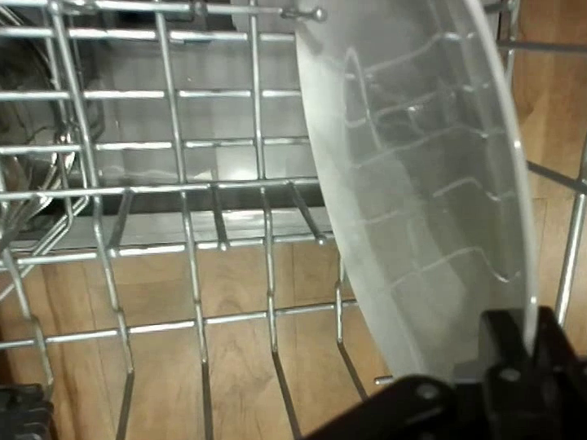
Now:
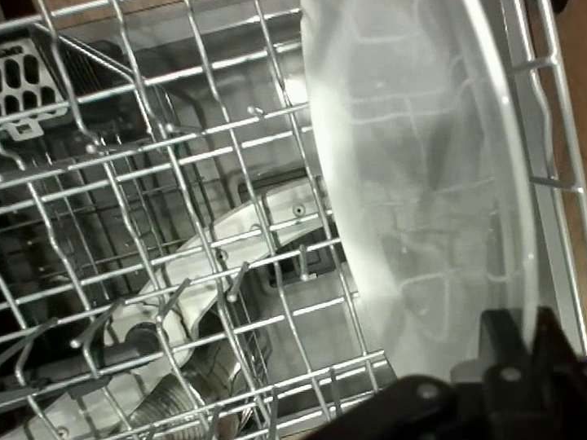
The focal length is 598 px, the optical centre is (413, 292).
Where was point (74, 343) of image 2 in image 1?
out of view
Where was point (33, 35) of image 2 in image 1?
out of view
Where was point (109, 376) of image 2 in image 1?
out of view
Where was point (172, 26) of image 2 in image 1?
out of view
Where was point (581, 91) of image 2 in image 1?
out of view
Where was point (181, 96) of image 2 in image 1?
out of view
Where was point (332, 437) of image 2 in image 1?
on the gripper
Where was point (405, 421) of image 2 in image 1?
on the gripper
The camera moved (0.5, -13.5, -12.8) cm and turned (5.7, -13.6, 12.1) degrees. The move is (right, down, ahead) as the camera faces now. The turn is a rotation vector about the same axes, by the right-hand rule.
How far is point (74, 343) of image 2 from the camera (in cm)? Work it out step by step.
Same point in image 1: out of view, so can't triangulate
Depth by eye ≈ 33.8 cm
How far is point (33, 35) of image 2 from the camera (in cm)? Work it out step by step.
Same point in image 1: out of view, so can't triangulate
Depth by eye ≈ 51.1 cm
